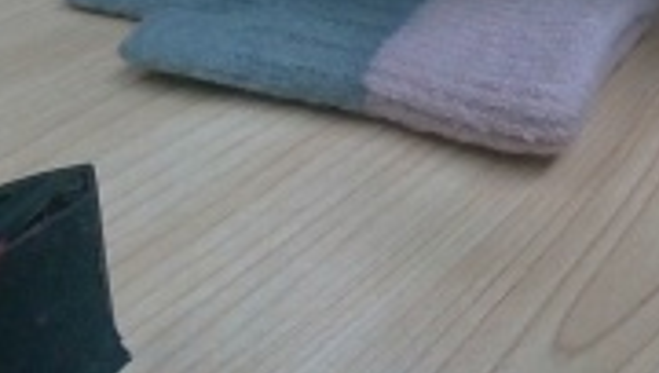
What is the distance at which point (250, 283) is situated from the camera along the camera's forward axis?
161mm

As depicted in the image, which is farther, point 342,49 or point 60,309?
point 342,49

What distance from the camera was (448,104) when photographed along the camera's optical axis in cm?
18.4

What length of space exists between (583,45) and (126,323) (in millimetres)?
120

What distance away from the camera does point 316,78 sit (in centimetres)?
19.7

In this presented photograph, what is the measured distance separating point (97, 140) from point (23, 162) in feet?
0.054

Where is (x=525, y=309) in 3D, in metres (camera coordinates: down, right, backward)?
(0.024, 0.038, -0.152)

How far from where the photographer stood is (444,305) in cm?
15.4

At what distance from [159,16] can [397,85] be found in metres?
0.073

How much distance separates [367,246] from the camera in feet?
0.545

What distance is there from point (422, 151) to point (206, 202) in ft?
0.167

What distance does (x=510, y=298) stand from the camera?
155mm

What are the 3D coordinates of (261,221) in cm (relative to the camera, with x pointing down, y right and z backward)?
(0.7, -1.4, -17.3)

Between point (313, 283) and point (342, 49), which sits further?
point (342, 49)

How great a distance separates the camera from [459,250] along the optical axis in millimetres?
164

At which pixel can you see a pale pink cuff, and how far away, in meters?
(507,63), 0.187 meters

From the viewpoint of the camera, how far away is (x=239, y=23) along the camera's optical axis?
0.701 feet

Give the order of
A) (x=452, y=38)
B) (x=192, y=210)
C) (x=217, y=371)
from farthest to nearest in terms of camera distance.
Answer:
(x=452, y=38) → (x=192, y=210) → (x=217, y=371)
